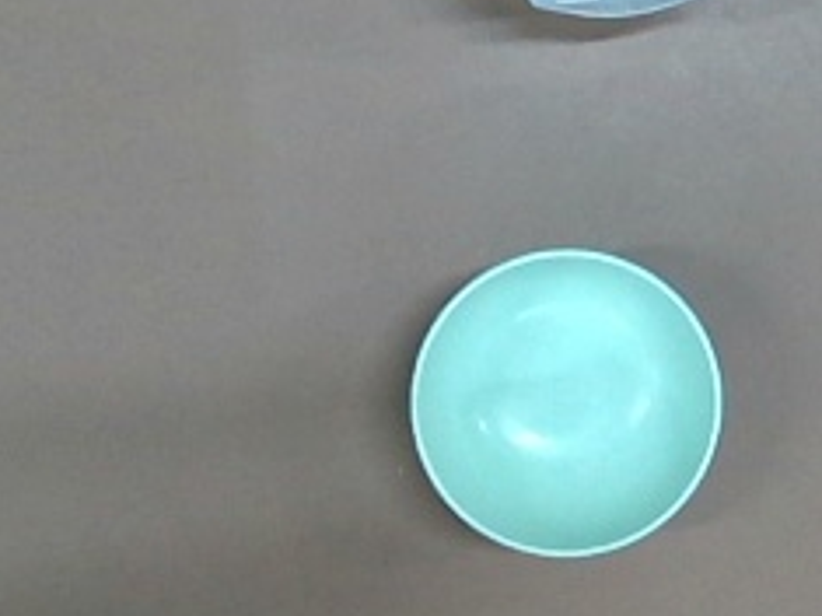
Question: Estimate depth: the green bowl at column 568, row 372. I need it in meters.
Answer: 0.617 metres.

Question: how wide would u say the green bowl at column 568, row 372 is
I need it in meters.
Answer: 0.139 metres.

